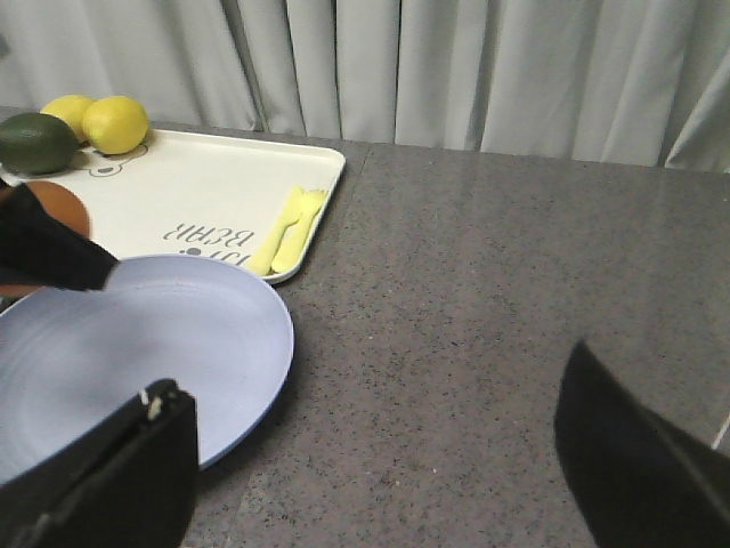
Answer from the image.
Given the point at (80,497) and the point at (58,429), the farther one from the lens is the point at (58,429).
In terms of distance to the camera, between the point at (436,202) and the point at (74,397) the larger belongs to the point at (436,202).
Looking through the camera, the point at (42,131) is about 23.9 inches away.
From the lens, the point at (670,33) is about 24.0 inches away.
